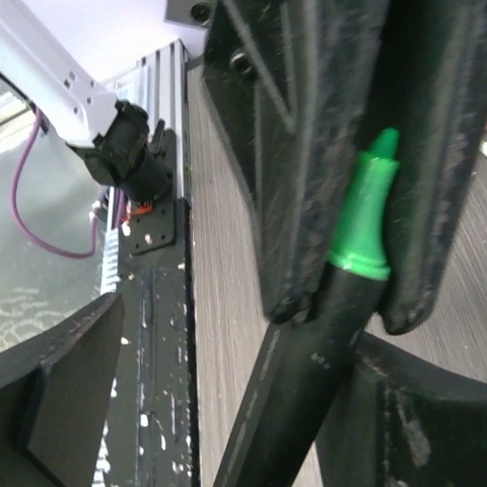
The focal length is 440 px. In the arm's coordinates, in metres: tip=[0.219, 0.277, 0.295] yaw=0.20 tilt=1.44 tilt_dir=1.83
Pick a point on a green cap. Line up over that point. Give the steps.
Green cap: at (355, 256)
Where the gripper would land: (352, 428)
Gap right in the picture ≈ 0.055 m
Gap up in the picture ≈ -0.021 m (measured parallel to the ground, though from here the point appears above the landing spot)
Picture right, in the arm's axes = (cos(yaw), sin(yaw)) = (cos(0.20), sin(0.20)) = (0.980, 0.199)
Picture up, in the arm's axes = (-sin(yaw), cos(yaw)) = (-0.199, 0.980)
Move = gap right · picture right + gap up · picture up = 0.055 · (0.980, 0.199) + (-0.021) · (-0.199, 0.980) = (0.058, -0.010) m
New position = tip + move = (0.219, 0.277) + (0.058, -0.010) = (0.277, 0.267) m
Distance to move = √(0.058² + (-0.010)²) = 0.059 m
Lined up before moving (within 0.02 m)? 0.059 ≥ 0.02, so no
